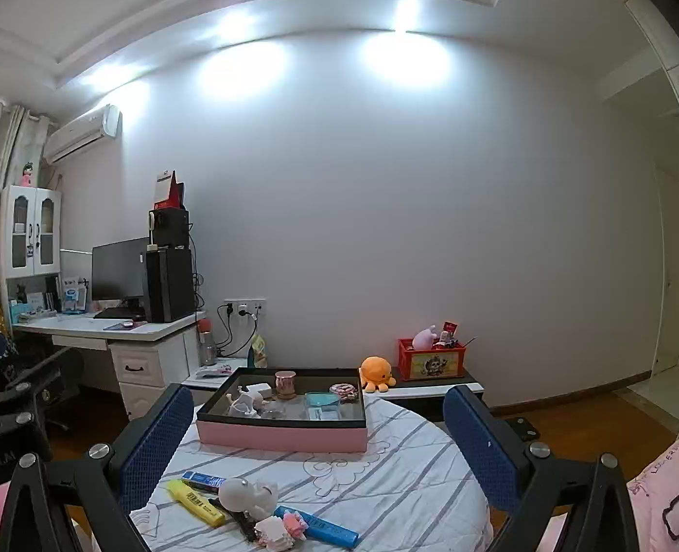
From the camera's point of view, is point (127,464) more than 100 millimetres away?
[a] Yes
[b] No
b
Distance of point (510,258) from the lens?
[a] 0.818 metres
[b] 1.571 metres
b
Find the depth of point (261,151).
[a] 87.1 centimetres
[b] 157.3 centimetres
b
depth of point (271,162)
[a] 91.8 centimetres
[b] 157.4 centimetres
b
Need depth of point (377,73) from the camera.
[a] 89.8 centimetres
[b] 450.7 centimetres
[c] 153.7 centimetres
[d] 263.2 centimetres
c
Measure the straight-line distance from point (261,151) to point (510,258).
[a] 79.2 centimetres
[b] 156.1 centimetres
b
